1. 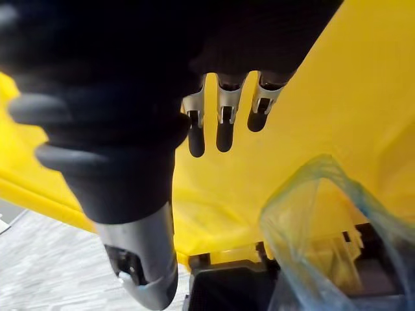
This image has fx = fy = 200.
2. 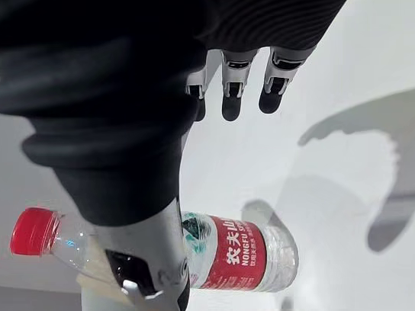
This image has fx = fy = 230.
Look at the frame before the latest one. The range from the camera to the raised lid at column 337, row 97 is 14.7 centimeters.
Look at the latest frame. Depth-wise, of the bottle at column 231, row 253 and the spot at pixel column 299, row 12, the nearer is the spot at pixel column 299, row 12.
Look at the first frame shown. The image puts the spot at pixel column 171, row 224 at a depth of 7.7 centimeters.
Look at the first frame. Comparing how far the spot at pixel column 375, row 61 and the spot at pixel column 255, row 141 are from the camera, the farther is the spot at pixel column 255, row 141.
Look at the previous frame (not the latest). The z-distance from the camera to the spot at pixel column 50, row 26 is 3.8 centimeters.
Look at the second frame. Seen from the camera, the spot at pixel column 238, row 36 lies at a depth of 7.2 centimeters.
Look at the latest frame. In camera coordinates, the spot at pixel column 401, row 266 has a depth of 11.8 centimeters.
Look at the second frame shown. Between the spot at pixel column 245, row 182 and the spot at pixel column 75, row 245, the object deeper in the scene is the spot at pixel column 245, row 182.
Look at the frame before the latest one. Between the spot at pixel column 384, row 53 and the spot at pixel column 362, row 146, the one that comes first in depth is the spot at pixel column 384, row 53.
